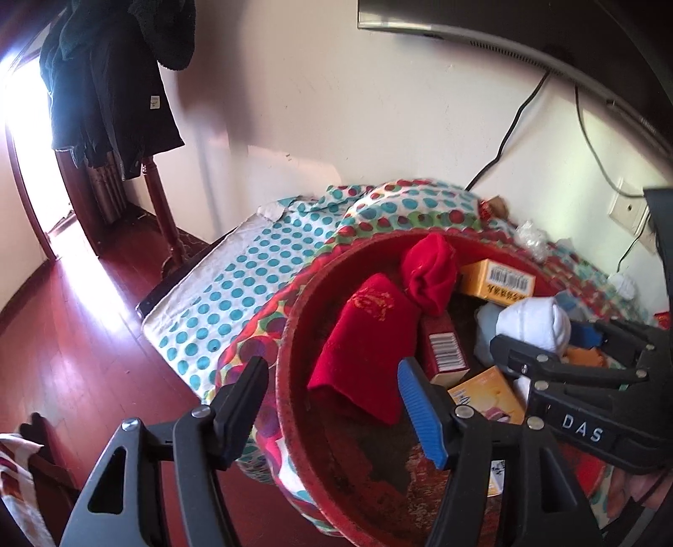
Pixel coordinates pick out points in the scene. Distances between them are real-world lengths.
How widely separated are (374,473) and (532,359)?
0.122 m

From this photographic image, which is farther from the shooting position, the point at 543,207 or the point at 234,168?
the point at 234,168

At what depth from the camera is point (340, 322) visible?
6.72 inches

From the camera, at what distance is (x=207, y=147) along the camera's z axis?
2.489 ft

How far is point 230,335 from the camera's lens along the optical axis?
1.295 ft

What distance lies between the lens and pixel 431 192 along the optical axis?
15.31 inches

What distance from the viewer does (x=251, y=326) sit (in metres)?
0.232

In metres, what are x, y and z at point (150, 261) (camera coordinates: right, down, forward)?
(-1.069, -0.168, 1.243)

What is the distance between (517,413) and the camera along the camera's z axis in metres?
0.136

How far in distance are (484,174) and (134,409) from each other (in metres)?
1.246

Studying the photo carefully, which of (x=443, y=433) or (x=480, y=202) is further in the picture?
(x=480, y=202)

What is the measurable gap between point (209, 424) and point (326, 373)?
3.53 inches

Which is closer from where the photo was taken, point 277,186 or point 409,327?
point 409,327

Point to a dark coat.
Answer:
(113,84)

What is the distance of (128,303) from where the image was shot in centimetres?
102.6

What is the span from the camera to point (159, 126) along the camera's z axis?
505 millimetres

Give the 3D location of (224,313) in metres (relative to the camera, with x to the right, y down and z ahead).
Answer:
(-0.191, 0.042, 0.428)

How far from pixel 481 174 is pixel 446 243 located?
33.1 centimetres
